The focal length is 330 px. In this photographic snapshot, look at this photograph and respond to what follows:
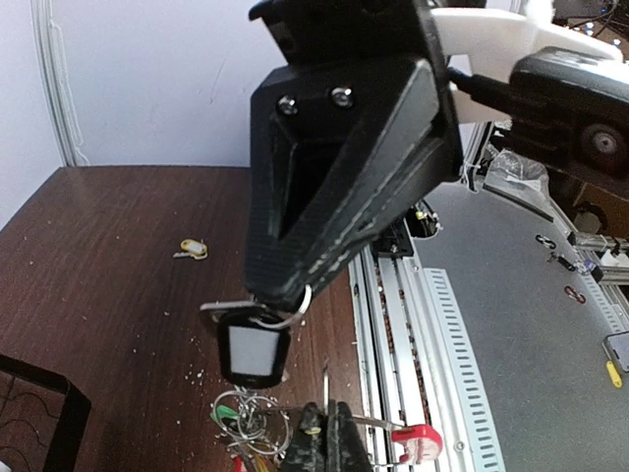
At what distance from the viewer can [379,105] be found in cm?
8.2

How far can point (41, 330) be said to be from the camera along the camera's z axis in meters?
0.328

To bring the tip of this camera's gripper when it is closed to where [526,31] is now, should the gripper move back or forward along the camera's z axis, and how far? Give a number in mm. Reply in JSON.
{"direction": "back", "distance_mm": 18}

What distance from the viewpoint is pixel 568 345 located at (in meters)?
0.407

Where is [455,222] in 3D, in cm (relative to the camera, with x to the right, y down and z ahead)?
(25.7, -4.6, 61.4)

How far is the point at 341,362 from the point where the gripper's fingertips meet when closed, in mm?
293

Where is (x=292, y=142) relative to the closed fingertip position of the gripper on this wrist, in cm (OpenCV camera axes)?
(-1.2, -8.8, 1.7)

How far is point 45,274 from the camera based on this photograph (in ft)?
1.304

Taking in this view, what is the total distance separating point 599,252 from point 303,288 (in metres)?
0.852

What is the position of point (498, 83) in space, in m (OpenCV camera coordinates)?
(0.057, -0.053, 0.088)

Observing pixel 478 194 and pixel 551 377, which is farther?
pixel 478 194

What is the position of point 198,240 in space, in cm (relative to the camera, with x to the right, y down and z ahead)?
(-20.1, -0.9, 50.1)

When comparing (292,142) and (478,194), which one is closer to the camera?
(292,142)

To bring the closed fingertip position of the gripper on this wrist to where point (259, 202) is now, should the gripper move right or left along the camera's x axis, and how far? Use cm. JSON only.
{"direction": "left", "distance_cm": 2.0}

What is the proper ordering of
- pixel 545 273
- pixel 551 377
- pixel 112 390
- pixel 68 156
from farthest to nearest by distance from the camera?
pixel 68 156, pixel 545 273, pixel 551 377, pixel 112 390

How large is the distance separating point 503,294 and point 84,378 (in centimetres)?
60.9

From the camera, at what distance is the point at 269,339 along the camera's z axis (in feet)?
0.284

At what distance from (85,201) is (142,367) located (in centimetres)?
41.7

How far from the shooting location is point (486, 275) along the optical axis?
508 millimetres

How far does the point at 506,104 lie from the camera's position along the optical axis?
0.289ft

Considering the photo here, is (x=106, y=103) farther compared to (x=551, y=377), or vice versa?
(x=106, y=103)

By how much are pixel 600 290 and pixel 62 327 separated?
3.062 ft

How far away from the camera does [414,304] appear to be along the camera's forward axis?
1.477 feet

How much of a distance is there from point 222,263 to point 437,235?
372mm

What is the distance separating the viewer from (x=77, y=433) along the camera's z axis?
0.229 metres

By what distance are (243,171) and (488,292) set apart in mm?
527

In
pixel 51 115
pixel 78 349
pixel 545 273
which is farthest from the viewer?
pixel 51 115
